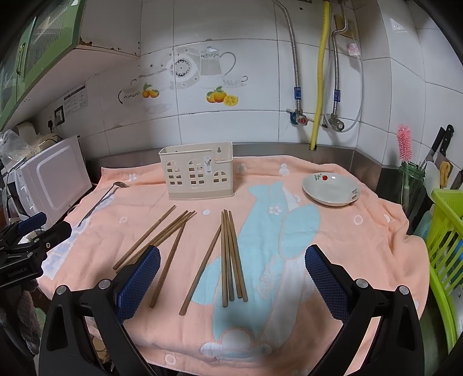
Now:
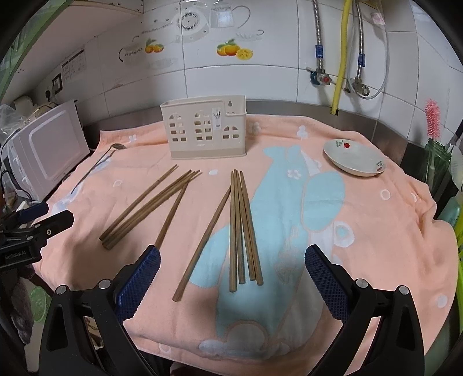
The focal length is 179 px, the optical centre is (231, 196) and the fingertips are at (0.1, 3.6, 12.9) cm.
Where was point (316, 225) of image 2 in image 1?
[292, 253]
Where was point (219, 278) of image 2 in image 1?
[214, 297]
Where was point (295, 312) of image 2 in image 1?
[274, 320]
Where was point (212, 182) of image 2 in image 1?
[206, 221]
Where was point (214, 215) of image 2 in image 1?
[208, 249]
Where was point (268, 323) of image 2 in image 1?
[253, 329]
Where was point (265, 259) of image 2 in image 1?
[249, 282]
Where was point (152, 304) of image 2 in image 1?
[163, 318]
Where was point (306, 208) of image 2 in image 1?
[283, 239]
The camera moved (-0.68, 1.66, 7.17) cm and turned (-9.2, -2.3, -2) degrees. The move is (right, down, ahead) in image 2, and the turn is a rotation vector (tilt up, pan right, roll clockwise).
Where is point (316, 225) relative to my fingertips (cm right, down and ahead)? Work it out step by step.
Same point in image 1: (292, 253)
Lens distortion: too large to triangulate
Estimated depth: about 25.5 cm
Right of the camera: about 13.4 cm
Down from the camera: about 4.5 cm
From the fingertips = (right, down, depth) - fingertips = (13.4, 4.5, 25.5) - (0.1, 3.6, 12.9) = (13.3, 0.9, 12.6) cm
Between the fingers? no
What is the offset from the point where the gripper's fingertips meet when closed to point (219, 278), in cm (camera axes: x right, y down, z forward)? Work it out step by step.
Same point in image 1: (214, 297)
Lens distortion: too large to triangulate
Estimated depth: about 20.2 cm
Right of the camera: about -1.4 cm
Down from the camera: about 9.9 cm
From the fingertips = (right, down, depth) - fingertips = (-1.4, 9.9, 20.2) - (0.1, 3.6, 12.9) = (-1.5, 6.3, 7.3) cm
Between the fingers? no
